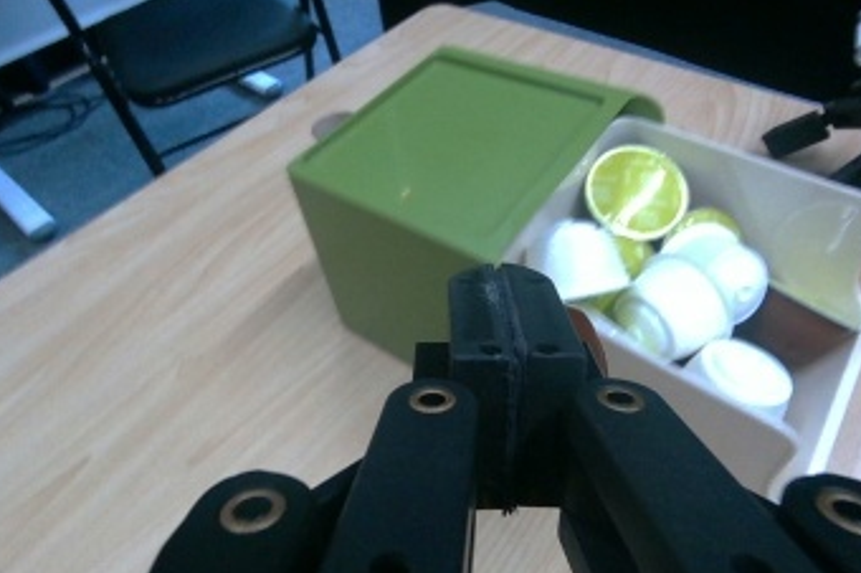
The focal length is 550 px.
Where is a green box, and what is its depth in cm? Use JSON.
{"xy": [426, 181], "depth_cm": 25.6}
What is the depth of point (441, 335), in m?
0.283
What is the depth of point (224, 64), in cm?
96.2
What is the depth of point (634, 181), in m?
0.282
